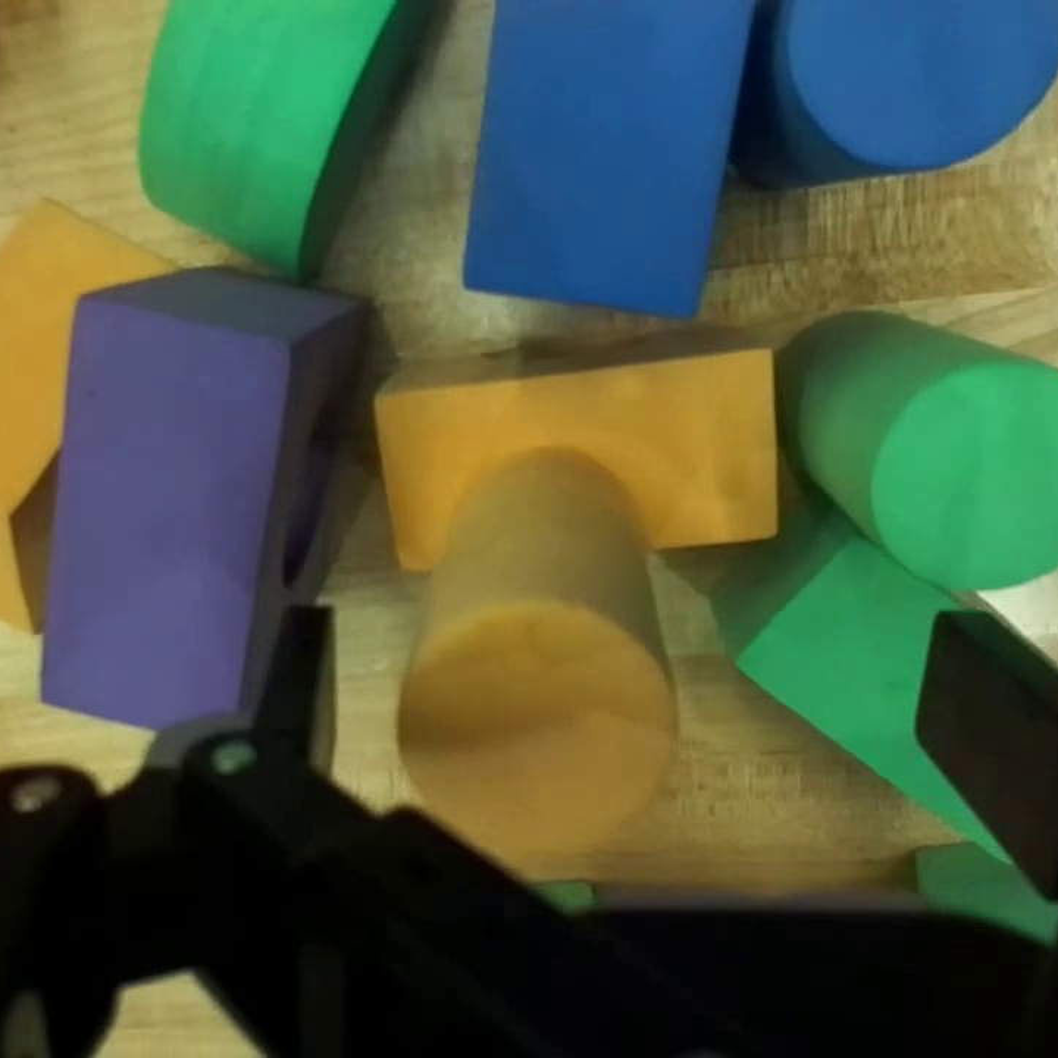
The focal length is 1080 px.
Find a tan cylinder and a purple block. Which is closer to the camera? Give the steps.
Tan cylinder: pixel (534, 688), depth ≈ 14.3 cm
Purple block: pixel (215, 357), depth ≈ 17.0 cm
Compare the depths: 14.3 < 17.0
Closer: tan cylinder
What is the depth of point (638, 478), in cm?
20.7
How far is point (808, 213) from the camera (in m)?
0.23
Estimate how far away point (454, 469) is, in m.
0.21
